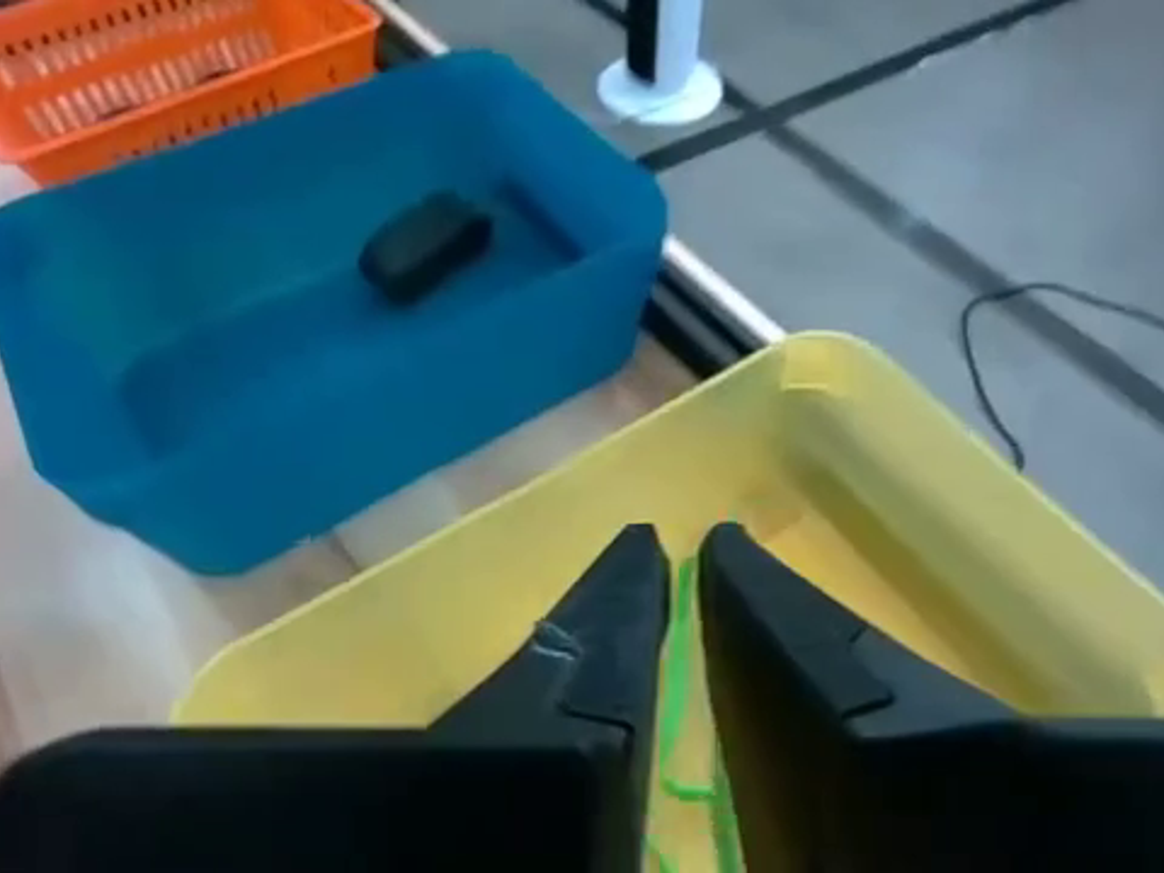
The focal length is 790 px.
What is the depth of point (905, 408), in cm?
20.1
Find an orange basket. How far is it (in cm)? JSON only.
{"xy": [95, 81], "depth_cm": 35.6}
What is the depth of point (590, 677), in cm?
6.4
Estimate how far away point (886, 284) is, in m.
1.511
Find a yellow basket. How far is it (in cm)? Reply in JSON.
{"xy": [811, 449], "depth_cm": 23.5}
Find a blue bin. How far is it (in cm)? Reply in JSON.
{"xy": [241, 398], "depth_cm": 27.9}
